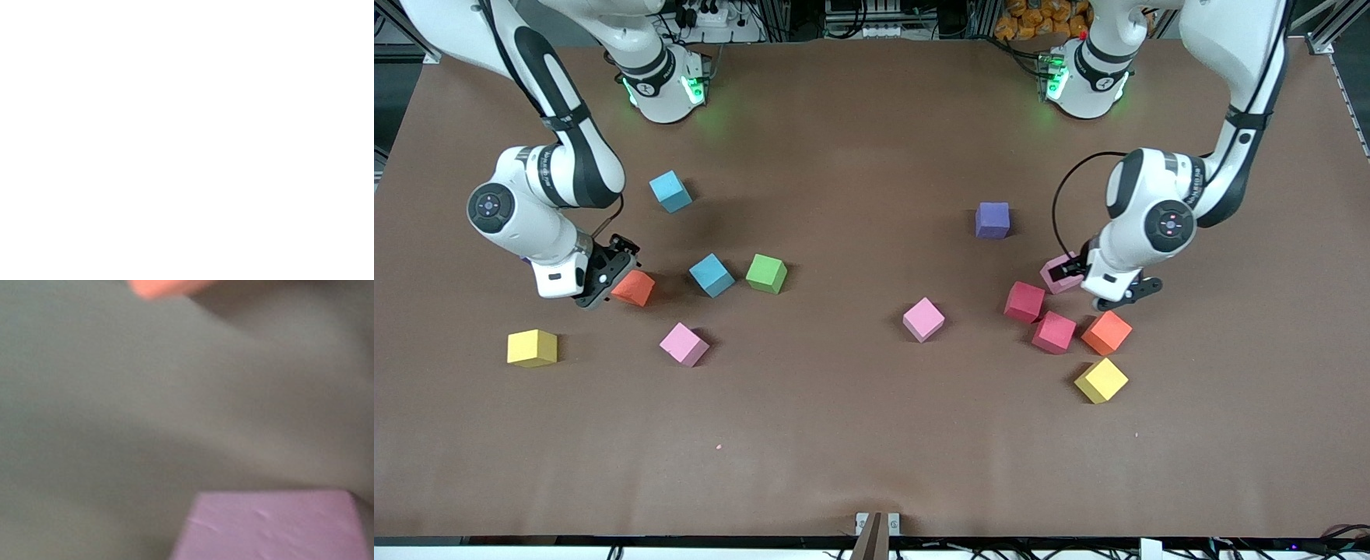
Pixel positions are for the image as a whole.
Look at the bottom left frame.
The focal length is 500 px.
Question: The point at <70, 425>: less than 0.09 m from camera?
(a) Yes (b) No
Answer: b

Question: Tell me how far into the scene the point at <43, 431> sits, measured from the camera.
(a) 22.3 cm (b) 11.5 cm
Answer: a

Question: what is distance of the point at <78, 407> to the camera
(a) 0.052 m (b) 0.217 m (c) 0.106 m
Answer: b

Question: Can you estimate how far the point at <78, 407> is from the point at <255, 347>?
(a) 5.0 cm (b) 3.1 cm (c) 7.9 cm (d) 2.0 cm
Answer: c

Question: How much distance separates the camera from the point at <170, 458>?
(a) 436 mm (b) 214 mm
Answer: b

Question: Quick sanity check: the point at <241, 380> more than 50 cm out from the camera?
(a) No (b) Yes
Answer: a

